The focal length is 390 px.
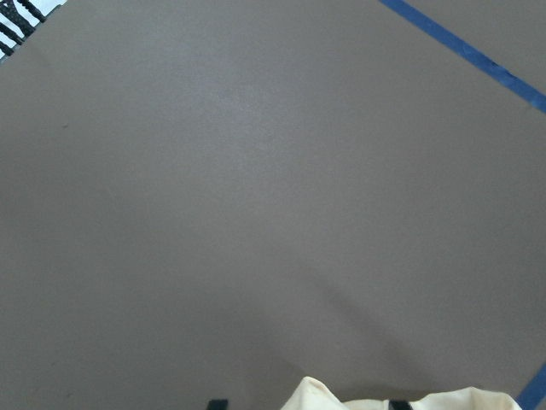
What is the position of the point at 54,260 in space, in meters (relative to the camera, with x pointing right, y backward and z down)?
(-0.144, -0.258, 0.037)

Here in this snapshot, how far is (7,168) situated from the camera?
0.911 feet

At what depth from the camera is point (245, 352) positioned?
0.747 ft

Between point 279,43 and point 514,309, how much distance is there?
0.22 metres

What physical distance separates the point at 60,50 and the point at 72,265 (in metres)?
0.16

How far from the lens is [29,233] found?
0.27 metres

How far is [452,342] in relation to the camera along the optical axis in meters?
0.22

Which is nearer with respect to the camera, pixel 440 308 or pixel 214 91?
pixel 440 308

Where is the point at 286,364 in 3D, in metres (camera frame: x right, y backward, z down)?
(0.007, -0.223, 0.091)

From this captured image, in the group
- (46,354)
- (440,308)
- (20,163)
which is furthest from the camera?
(20,163)

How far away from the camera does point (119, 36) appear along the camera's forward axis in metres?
0.29

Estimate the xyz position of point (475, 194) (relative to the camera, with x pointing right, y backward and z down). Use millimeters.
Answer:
(120, -234, -6)

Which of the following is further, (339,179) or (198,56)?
(198,56)

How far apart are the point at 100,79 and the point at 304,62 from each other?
14.7cm

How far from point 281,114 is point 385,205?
0.293 ft

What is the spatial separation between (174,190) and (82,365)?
0.394 ft

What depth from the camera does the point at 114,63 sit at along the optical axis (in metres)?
0.29

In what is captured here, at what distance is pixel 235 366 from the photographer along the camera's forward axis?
226 mm

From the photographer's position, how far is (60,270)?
0.840ft

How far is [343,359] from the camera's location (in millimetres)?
222

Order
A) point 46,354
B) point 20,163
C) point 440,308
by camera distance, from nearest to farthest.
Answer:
1. point 440,308
2. point 46,354
3. point 20,163

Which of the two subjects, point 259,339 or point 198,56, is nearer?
point 259,339
